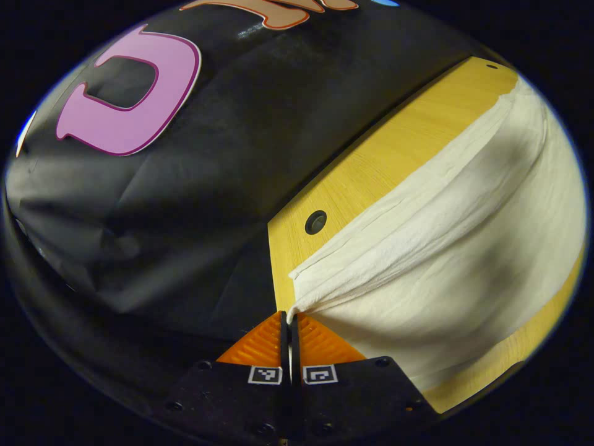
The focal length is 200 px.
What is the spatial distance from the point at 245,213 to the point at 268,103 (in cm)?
24.8

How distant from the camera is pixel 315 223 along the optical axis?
37.0 centimetres

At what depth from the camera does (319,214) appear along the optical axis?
0.373 m

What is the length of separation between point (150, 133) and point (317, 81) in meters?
0.295

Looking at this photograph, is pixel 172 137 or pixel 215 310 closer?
pixel 172 137

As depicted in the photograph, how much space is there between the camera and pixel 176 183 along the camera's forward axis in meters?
0.289

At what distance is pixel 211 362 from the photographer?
0.063 meters

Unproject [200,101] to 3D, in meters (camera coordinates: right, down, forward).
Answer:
(-0.142, -0.209, 0.217)

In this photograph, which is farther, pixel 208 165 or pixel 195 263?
pixel 195 263

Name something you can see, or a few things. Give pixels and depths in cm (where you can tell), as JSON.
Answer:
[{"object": "yellow wooden table", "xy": [378, 161]}, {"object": "black booth wall", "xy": [174, 217], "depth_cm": 33.1}]

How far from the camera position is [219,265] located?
45.3cm

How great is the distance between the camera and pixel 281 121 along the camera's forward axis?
296mm

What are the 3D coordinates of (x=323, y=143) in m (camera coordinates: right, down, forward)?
(0.053, -0.179, 0.361)

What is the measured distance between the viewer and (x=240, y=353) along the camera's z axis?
8.0 centimetres

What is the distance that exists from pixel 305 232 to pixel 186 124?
0.304m

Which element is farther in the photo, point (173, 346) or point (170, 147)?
point (173, 346)

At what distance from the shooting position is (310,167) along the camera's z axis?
392 mm

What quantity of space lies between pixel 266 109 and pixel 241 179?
149 mm
